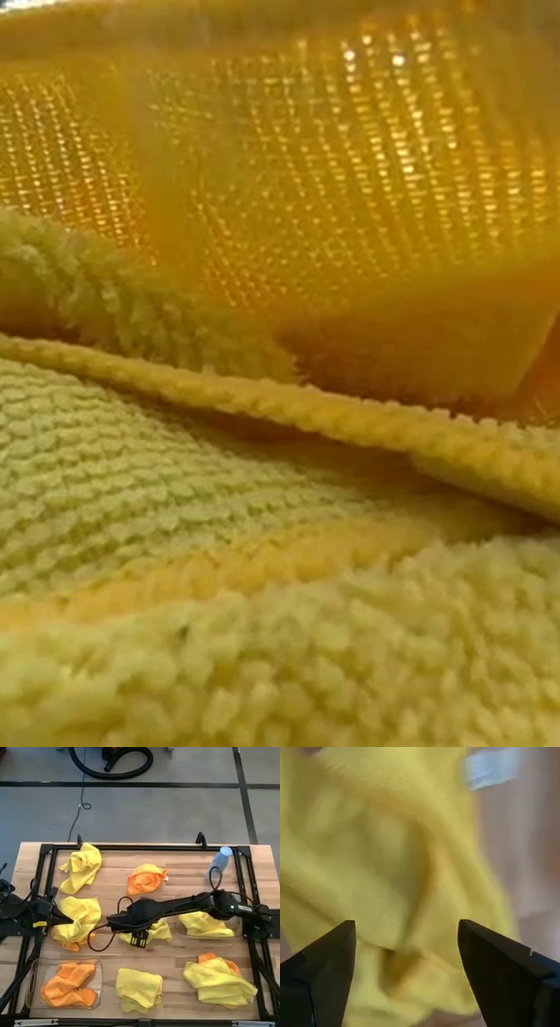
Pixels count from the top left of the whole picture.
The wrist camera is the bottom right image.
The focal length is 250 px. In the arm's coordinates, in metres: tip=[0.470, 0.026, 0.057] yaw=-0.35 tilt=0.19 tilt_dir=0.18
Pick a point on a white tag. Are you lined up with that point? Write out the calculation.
White tag: at (491, 766)
Where the gripper would land: (395, 905)
Offset right in the picture ≈ 0.066 m
Offset up in the picture ≈ 0.078 m
Picture right, in the arm's axes = (cos(yaw), sin(yaw)) = (cos(-0.35), sin(-0.35)) = (0.939, -0.343)
Picture up, in the arm's axes = (-sin(yaw), cos(yaw)) = (0.343, 0.939)
Move = offset right × picture right + offset up × picture up = 0.066 × (0.939, -0.343) + 0.078 × (0.343, 0.939) = (0.089, 0.051) m
Target = tip + move = (0.470, 0.026) + (0.089, 0.051) = (0.559, 0.077) m
Length of the move = √(0.089² + 0.051²) = 0.103 m
Lined up (within 0.02 m)? 0.103 ≥ 0.02, so no
